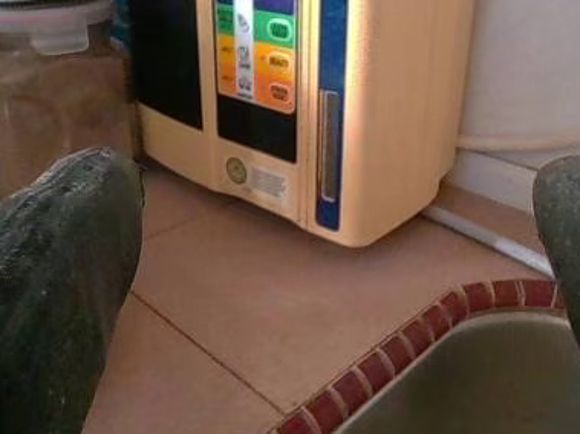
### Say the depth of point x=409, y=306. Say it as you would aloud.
Thirty-seven centimetres.

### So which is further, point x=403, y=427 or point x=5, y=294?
Point x=403, y=427.

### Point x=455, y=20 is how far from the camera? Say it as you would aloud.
Thirty-eight centimetres.

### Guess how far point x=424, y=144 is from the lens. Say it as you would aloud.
Thirty-nine centimetres.

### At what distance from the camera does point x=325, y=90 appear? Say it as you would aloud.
Thirty-four centimetres.

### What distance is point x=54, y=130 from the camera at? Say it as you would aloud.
Forty-three centimetres.

